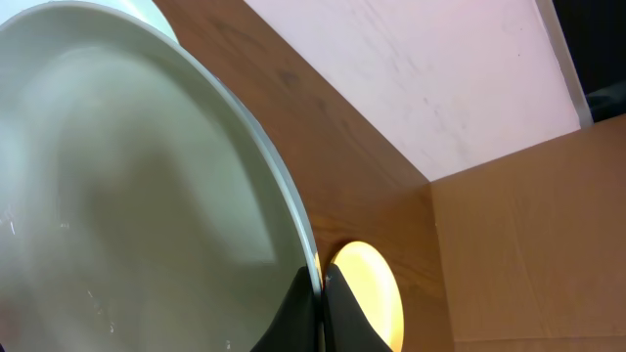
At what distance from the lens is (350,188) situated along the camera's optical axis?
1.901ft

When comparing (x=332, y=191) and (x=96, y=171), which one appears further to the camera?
(x=332, y=191)

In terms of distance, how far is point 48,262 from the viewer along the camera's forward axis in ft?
0.476

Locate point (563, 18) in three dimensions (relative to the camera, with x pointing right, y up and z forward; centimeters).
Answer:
(42.2, 26.0, 52.3)

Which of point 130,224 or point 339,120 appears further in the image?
point 339,120

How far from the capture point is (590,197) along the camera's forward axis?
0.631m

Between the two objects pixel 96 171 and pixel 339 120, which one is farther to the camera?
pixel 339 120

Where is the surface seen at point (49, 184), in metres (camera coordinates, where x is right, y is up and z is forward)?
(-0.113, -0.004, 0.136)

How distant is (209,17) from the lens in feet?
1.514

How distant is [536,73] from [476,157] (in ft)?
0.831

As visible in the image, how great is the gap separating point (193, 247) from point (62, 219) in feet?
0.221

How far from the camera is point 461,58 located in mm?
598

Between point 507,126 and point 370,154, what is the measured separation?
0.330 m

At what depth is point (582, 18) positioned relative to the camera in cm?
52.0

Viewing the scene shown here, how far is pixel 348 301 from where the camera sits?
0.070 m

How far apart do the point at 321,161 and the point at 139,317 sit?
420 millimetres

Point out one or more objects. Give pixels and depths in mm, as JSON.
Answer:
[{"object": "held plate", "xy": [370, 292], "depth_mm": 504}]

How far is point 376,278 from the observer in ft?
1.736
